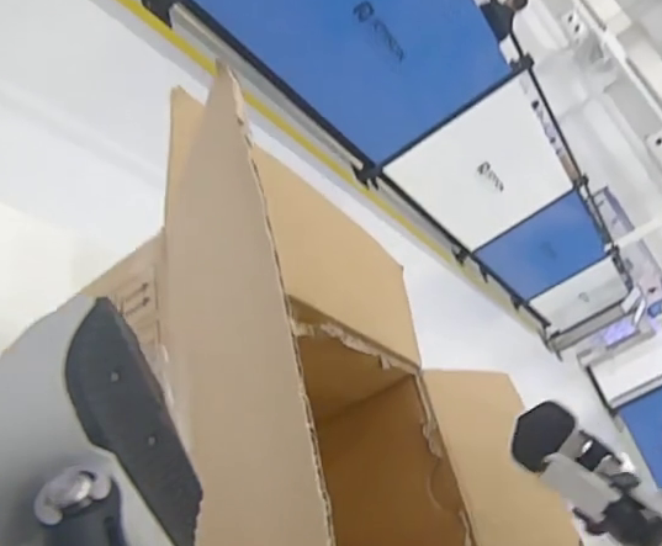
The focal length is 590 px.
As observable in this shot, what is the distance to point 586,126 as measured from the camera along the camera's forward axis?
28.363 ft

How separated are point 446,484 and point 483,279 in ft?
15.58

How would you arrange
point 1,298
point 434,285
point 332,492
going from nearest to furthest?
point 1,298 → point 332,492 → point 434,285

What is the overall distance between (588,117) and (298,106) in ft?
23.21

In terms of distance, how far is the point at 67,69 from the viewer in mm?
1794

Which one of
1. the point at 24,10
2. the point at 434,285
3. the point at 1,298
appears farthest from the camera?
the point at 434,285

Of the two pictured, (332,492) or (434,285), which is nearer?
(332,492)

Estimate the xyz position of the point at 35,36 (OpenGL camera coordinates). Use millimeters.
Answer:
(-809, 648, -1752)

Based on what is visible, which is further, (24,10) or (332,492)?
(24,10)

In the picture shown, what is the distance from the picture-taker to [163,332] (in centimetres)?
30.4

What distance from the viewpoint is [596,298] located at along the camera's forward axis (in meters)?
6.10

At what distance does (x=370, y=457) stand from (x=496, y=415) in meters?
0.14

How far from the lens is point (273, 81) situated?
2.90 m

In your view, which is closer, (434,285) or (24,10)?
(24,10)

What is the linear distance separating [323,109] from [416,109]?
52.0cm

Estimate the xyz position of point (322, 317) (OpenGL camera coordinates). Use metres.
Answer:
(-0.006, -0.035, -0.464)

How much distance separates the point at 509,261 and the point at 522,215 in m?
0.68

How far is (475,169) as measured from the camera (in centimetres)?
379.9

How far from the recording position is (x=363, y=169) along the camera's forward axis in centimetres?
355.9

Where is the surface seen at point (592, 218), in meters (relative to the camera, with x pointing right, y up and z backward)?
(2.161, 0.460, -4.690)

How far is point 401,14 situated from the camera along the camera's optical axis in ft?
8.98

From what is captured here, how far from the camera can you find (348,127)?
3.25 metres

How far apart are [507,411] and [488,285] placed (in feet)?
15.20
